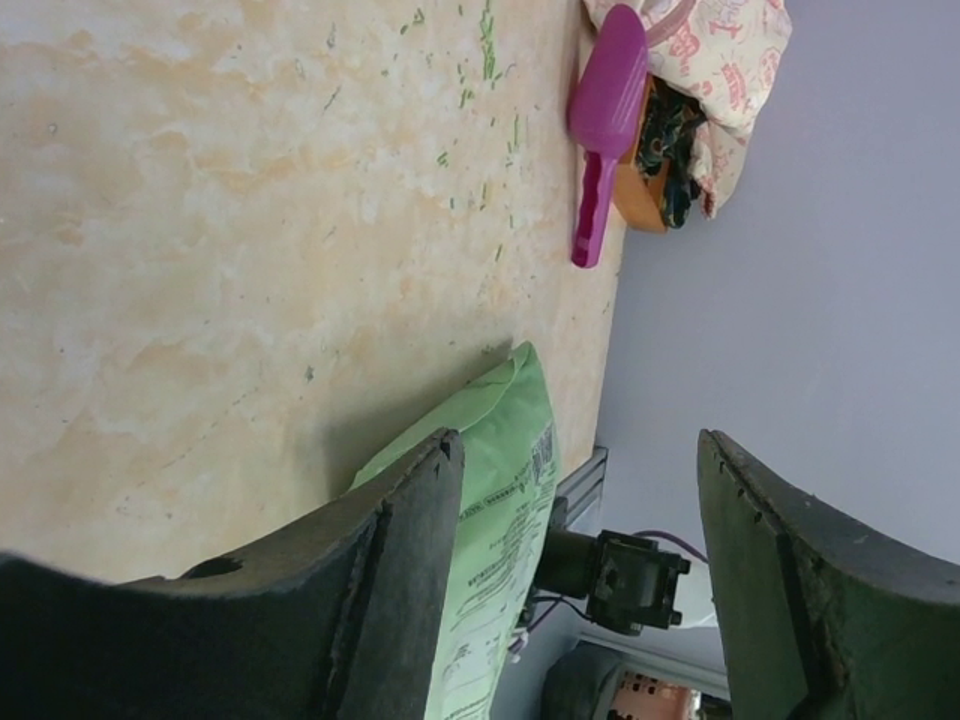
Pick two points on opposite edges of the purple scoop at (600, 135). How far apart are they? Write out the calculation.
Actual size ≈ 5.6 cm
Edges: (568, 130), (633, 141)
Size in the image = √((633 − 568)² + (141 − 130)²) = 66 px
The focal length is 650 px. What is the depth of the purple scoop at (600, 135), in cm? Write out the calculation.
Depth = focal length × actual size ÷ size in the image = 650 × 5.6 ÷ 66 = 55.2 cm
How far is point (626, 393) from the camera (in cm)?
94.8
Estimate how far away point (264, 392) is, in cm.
26.9
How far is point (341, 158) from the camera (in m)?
0.29
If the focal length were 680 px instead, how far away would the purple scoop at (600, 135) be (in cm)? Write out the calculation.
Depth = focal length × actual size ÷ size in the image = 680 × 5.6 ÷ 66 = 57.7 cm
